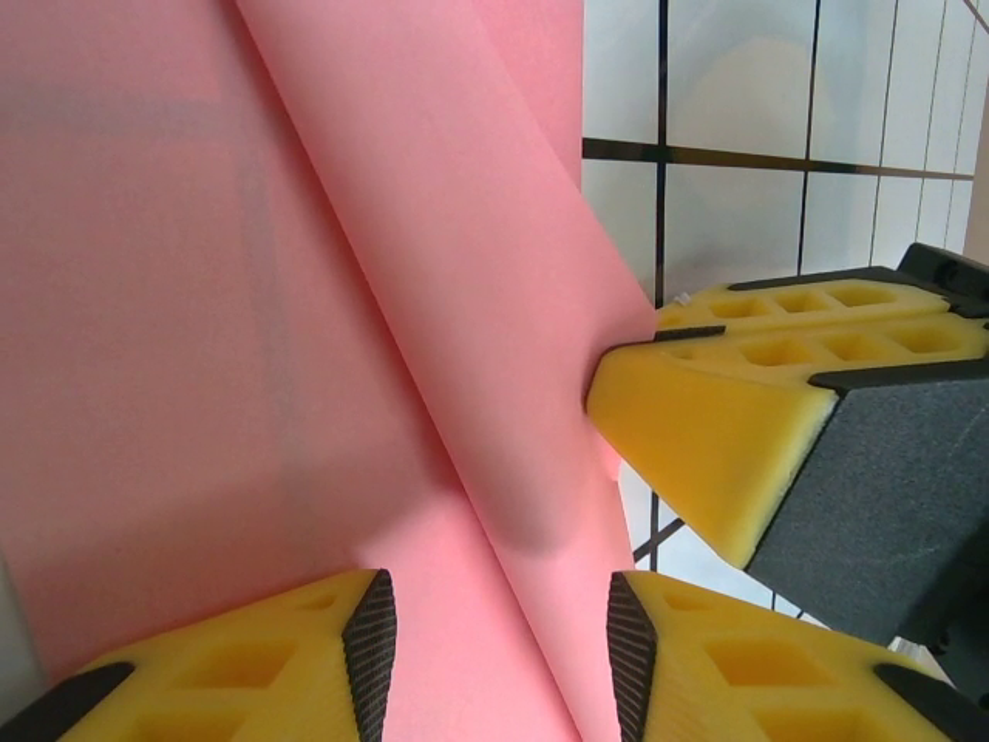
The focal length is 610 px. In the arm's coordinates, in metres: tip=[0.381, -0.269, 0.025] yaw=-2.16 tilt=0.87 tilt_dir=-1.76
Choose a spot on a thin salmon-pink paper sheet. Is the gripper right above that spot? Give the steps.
Thin salmon-pink paper sheet: at (255, 401)
Where the gripper would land: (427, 562)
Offset right in the picture ≈ -0.029 m
Offset up in the picture ≈ 0.032 m
Picture right, in the arm's axes = (cos(yaw), sin(yaw)) = (cos(-2.16), sin(-2.16)) = (-0.556, -0.831)
Picture up, in the arm's axes = (-sin(yaw), cos(yaw)) = (0.831, -0.556)
Move = offset right * picture right + offset up * picture up = -0.029 * (-0.556, -0.831) + 0.032 * (0.831, -0.556) = (0.043, 0.006) m
Goal = tip + move = (0.381, -0.269) + (0.043, 0.006) = (0.424, -0.263) m
Distance to move = sqrt(0.043^2 + 0.006^2) = 0.043 m
Lined up (within 0.02 m)? 0.043 >= 0.02, so no
